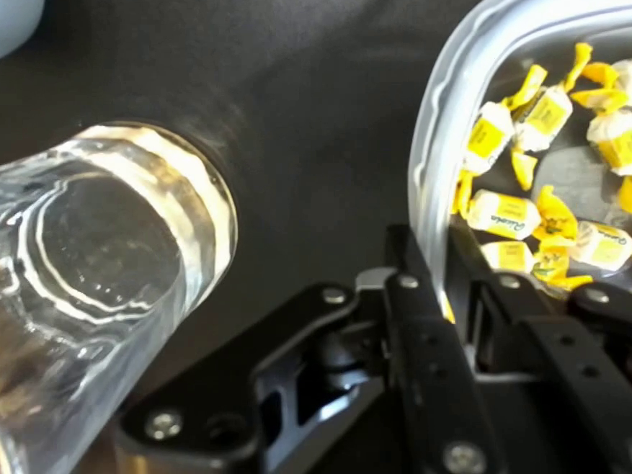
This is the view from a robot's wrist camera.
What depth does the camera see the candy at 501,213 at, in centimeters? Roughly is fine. approximately 21 centimeters
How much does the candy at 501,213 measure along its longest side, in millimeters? approximately 28 millimeters
